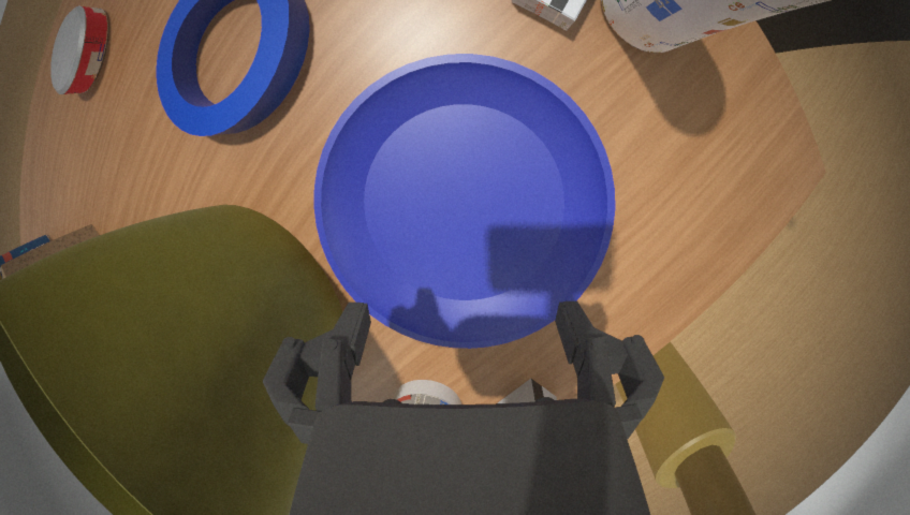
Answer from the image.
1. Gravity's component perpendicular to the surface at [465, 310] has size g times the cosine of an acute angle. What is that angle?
33°
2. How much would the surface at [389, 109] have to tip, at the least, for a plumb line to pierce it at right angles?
36°
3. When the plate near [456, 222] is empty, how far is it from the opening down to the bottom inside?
1.5 cm
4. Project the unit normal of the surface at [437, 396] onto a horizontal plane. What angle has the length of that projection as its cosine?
1°
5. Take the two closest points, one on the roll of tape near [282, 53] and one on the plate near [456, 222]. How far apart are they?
4.5 cm
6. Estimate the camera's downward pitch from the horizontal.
69°
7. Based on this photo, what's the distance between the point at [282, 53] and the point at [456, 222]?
13.1 cm
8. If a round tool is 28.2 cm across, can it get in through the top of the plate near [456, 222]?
No
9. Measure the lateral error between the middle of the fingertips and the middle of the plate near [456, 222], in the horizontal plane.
2.5 cm
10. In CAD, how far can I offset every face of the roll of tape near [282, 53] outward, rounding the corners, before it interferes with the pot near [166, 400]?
4.4 cm
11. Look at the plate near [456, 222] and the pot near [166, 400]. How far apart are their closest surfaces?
1.5 cm
